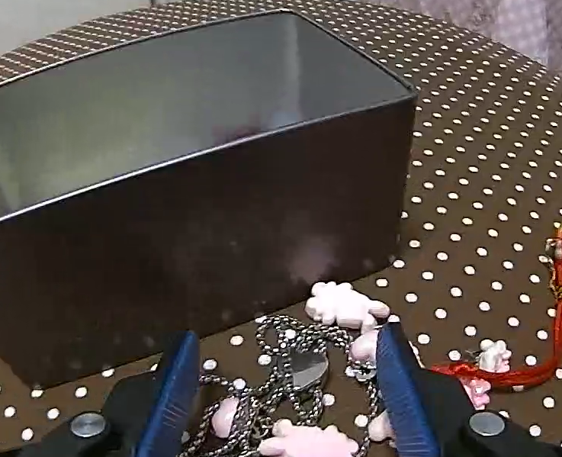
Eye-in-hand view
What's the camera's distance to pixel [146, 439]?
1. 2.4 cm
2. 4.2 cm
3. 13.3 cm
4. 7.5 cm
4. 7.5 cm

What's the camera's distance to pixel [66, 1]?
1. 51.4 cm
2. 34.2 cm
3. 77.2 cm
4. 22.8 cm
3. 77.2 cm

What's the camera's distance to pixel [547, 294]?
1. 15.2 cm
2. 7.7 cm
1. 15.2 cm

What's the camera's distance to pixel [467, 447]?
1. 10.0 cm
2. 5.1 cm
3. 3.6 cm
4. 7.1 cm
4. 7.1 cm

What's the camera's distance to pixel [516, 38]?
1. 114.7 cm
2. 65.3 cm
2. 65.3 cm

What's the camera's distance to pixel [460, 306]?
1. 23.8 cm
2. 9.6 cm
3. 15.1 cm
3. 15.1 cm

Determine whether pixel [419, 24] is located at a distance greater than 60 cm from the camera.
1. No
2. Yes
1. No

